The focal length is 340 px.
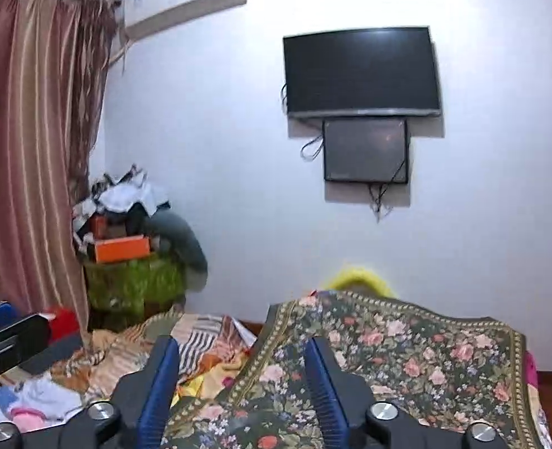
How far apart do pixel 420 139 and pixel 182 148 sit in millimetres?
1309

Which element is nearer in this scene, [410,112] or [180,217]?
[410,112]

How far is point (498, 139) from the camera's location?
1328mm

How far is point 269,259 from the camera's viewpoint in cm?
184.3

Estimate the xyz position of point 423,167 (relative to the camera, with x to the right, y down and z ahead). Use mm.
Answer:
(687, -276, 1488)

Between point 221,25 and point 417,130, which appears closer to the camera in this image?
point 417,130

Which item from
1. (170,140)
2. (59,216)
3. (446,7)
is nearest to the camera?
(446,7)

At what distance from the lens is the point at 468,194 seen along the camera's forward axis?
142.0 cm

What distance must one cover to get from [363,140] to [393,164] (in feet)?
0.559

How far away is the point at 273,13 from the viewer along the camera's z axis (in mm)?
1647

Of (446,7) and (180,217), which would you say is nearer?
(446,7)

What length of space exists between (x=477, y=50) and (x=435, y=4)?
30.8 centimetres

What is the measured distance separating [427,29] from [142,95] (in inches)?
68.14

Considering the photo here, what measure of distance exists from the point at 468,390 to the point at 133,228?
1610mm

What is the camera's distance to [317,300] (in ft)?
3.112

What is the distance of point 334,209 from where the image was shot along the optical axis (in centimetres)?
167.7

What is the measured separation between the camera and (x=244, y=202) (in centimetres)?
185.2

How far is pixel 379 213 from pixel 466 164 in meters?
0.495

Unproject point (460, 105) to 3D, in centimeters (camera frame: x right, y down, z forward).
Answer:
(86.9, -56.7, 137.8)

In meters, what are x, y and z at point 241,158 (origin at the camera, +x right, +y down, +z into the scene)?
(-0.179, -0.355, 1.828)

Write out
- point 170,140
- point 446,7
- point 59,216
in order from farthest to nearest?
point 170,140 → point 59,216 → point 446,7

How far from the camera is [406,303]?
955 millimetres

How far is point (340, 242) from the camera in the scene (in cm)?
168.8
